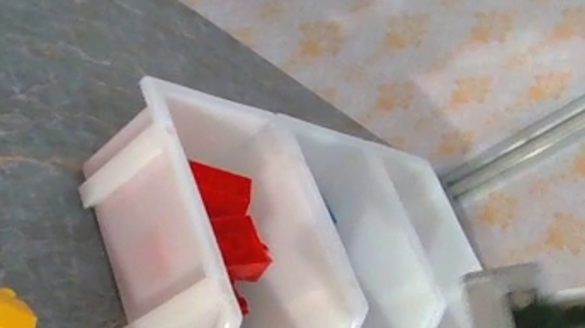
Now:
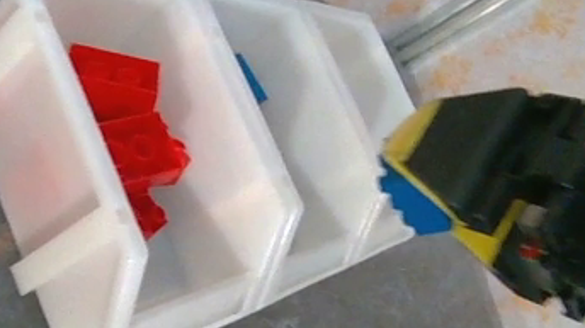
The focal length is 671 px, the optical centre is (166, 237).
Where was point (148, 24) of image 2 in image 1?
[244, 147]
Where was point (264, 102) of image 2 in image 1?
[336, 222]
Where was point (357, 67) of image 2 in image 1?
[416, 196]
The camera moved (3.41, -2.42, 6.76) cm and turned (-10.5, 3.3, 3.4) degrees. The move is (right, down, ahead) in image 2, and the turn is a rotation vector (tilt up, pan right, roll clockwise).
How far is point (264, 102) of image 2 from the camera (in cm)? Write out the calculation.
Match in image 1: (336, 222)
Lens distortion: small
Without the rotation = (336, 222) rotated by (10.5, -3.3, -3.4) degrees = (294, 89)
Disparity in x = 294 - 264 = 30 px
Pixels from centre = 294 - 166 = 128 px
Depth = (focal length · move right - pixels from centre · move ahead) / disparity = (671 · 3.41 - 128 · 6.76) / 30 = (2288.11 - 865.28) / 30 = 1422.83 / 30 = 47.4 cm
